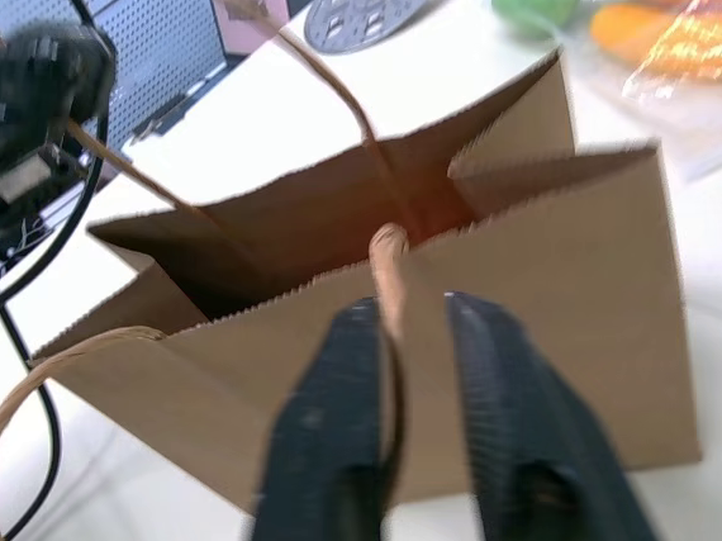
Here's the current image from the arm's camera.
The estimated depth of the point at (x=711, y=160) from the camera is 11.1 inches.
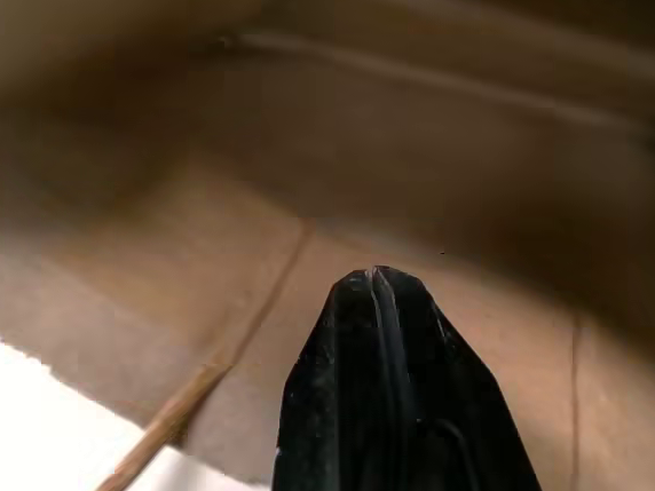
The estimated depth of the point at (x=456, y=377) from the camera is 2.6 inches.
